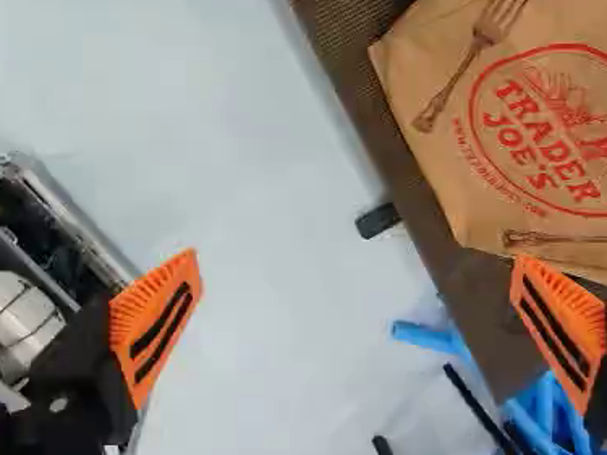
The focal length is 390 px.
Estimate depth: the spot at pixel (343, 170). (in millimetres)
Around 1142 millimetres.

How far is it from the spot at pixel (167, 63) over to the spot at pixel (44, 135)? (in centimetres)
Best guess: 33 centimetres.

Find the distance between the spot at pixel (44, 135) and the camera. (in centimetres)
Depth: 98 centimetres.

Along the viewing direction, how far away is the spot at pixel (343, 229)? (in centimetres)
Maybe 120 centimetres.

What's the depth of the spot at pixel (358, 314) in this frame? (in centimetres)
Maybe 130 centimetres.

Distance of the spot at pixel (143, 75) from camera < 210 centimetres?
yes

